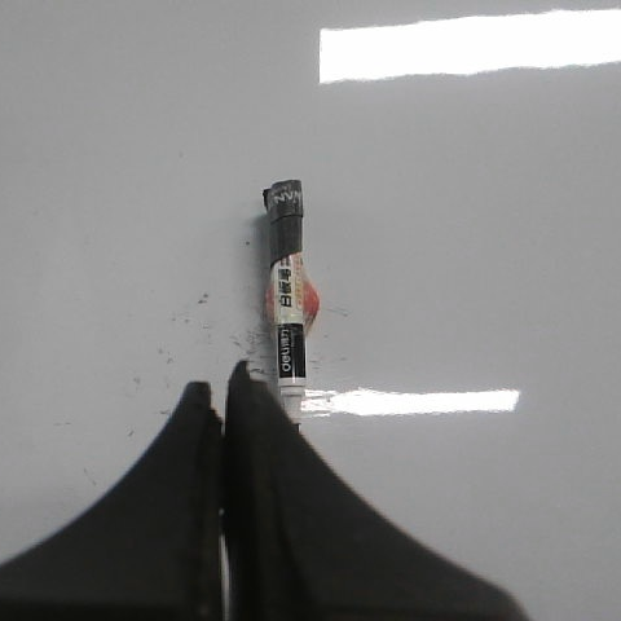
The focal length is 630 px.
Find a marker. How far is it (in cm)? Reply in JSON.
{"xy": [287, 290], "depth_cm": 33.3}
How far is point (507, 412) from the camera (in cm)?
33.7
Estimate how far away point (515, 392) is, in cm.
33.9
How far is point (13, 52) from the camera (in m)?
0.41
